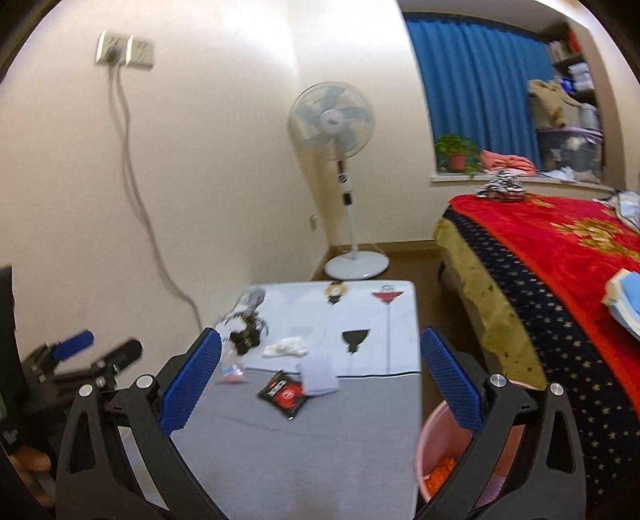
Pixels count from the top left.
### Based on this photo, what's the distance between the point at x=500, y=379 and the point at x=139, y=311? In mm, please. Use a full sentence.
As the crow flies, the point at x=500, y=379 to the point at x=139, y=311 is 514 millimetres.

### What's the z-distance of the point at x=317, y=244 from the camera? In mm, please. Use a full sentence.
Judging by eye, the point at x=317, y=244 is 1500 millimetres from the camera.

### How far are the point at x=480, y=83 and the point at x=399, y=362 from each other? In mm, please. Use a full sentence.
The distance from the point at x=480, y=83 to the point at x=399, y=362 is 2468 millimetres.

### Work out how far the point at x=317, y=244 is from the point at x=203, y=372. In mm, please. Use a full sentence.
The point at x=203, y=372 lies at a distance from the point at x=317, y=244 of about 1421 millimetres.

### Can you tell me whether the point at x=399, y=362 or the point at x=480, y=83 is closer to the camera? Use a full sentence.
Of the point at x=399, y=362 and the point at x=480, y=83, nearest the camera position is the point at x=399, y=362.

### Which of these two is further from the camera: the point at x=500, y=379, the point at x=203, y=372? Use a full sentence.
Comparing the point at x=500, y=379 with the point at x=203, y=372, the object at greater depth is the point at x=203, y=372.

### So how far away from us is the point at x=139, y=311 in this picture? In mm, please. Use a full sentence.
In camera coordinates, the point at x=139, y=311 has a depth of 371 millimetres.

